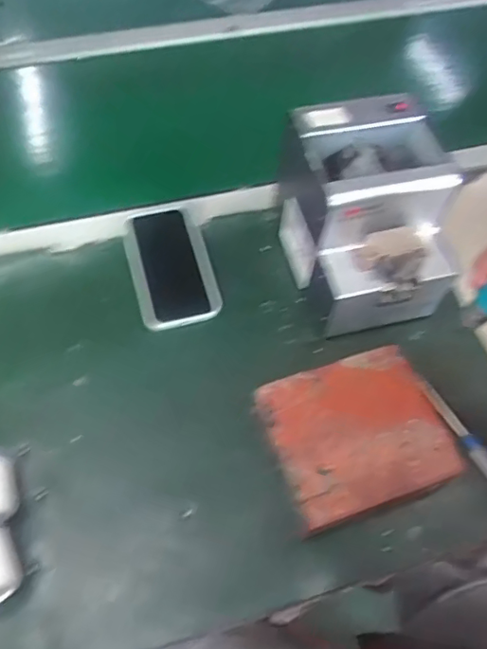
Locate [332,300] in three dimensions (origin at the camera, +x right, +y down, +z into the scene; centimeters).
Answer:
(8.2, -2.2, 51.8)

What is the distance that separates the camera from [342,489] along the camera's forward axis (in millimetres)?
462

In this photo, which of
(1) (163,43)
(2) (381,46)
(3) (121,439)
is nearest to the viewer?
(3) (121,439)

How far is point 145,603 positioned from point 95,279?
0.309m

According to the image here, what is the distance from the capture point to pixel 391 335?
597 millimetres

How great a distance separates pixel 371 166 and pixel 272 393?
243mm

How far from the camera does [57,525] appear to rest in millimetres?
465

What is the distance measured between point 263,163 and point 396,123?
0.638m

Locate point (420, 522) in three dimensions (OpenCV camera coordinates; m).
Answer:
(0.155, 0.174, 0.490)

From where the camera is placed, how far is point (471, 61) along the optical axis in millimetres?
1068

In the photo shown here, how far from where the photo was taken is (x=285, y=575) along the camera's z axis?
465mm

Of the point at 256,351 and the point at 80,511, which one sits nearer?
the point at 80,511

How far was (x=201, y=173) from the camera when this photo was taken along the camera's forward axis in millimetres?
1129

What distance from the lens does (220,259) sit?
61.8cm

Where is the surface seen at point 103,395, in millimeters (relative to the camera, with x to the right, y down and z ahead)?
(-135, 69, 539)

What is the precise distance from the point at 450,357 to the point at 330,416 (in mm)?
161

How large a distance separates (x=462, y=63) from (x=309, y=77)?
316 millimetres

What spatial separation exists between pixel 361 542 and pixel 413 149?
0.394 meters

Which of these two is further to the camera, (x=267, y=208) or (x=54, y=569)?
(x=267, y=208)

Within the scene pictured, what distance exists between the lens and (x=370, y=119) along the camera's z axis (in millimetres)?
535

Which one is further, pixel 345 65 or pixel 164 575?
pixel 345 65

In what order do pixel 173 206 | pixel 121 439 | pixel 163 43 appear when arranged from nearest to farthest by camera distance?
pixel 121 439, pixel 173 206, pixel 163 43

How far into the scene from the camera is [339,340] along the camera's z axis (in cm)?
58.5
